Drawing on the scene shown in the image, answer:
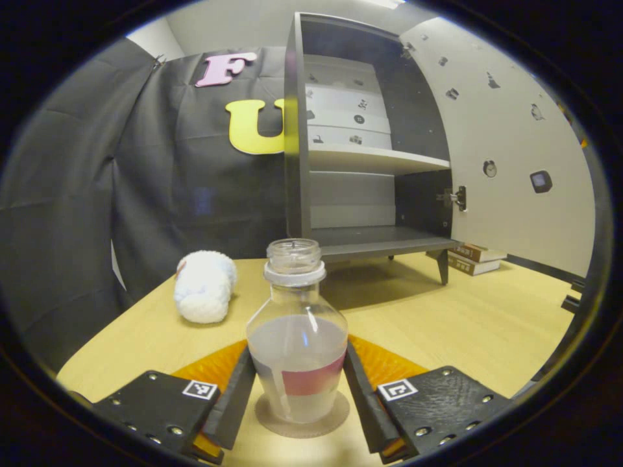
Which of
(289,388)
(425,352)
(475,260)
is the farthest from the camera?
(475,260)

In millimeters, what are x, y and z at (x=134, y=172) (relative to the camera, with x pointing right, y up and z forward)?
(-717, 290, 581)

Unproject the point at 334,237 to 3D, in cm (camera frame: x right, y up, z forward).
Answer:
(5.5, -1.1, 48.8)

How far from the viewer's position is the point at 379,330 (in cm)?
31.6

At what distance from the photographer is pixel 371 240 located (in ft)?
1.464

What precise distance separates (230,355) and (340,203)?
1.882 feet

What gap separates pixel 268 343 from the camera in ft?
0.305

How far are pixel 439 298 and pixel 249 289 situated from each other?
1.555 ft

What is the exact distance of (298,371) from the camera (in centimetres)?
8.6

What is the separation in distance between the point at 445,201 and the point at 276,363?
523 millimetres

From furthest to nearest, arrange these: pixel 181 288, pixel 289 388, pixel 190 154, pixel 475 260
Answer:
pixel 190 154, pixel 475 260, pixel 181 288, pixel 289 388

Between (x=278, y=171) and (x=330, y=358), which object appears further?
(x=278, y=171)

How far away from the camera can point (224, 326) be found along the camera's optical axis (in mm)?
324

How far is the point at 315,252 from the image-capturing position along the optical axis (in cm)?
10.5

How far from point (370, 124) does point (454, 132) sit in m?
0.348

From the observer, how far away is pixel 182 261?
14.84 inches

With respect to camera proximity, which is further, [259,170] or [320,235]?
[259,170]

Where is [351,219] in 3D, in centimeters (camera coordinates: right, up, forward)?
(12.6, 5.0, 64.1)

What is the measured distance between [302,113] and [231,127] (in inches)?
21.59

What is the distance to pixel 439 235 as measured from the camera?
1.504 feet

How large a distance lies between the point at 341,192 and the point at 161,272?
0.773 m

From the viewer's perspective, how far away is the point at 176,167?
648 millimetres

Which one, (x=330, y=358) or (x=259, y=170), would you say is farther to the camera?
(x=259, y=170)
